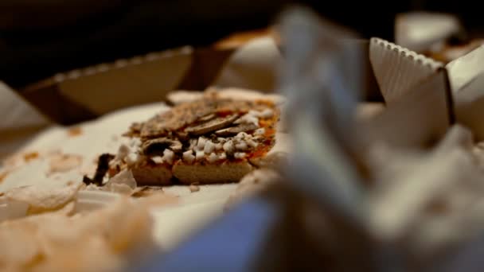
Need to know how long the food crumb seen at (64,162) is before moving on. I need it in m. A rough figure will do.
~0.02 metres.
